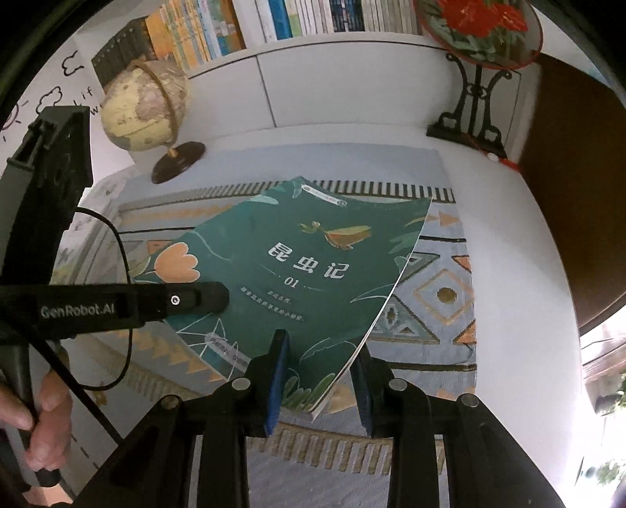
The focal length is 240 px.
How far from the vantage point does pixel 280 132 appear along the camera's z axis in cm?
40.2

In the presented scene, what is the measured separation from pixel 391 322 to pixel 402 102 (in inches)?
15.10

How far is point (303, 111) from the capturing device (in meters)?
0.388

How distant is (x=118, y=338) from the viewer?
0.217 m

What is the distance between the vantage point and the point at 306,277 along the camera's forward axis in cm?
16.5

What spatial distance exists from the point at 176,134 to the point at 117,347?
0.366 meters

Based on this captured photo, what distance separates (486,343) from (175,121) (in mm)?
518

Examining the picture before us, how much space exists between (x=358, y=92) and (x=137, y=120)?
0.381 meters

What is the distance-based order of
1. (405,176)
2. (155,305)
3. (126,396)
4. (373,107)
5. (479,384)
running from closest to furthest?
(155,305) → (479,384) → (126,396) → (405,176) → (373,107)

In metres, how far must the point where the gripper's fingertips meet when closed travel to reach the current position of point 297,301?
0.034

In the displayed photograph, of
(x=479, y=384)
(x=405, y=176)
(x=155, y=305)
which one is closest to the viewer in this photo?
(x=155, y=305)

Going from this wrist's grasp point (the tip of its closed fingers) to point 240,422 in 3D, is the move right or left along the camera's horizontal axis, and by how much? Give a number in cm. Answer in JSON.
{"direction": "left", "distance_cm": 2.4}

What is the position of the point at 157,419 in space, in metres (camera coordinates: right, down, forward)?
(-0.050, 0.045, 0.054)

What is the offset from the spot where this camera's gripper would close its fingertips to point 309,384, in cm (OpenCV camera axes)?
(-0.5, 1.8, -1.7)

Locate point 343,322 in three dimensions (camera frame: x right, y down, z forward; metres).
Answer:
(0.015, 0.026, 0.135)

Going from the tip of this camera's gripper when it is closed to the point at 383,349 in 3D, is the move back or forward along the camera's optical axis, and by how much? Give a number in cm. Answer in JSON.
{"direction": "forward", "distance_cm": 4.6}

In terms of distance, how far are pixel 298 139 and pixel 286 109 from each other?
0.095 m

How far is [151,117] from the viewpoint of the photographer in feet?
0.847

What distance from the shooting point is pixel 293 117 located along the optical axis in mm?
402

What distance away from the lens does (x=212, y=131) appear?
0.445m

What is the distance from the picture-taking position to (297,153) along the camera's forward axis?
0.343 m

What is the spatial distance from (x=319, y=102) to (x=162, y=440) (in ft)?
1.618

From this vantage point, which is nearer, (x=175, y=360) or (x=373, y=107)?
(x=175, y=360)

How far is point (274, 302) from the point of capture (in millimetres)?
153

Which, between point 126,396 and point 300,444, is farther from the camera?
point 126,396

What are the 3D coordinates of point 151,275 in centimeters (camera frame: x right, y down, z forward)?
(-10.8, 0.0, 13.1)
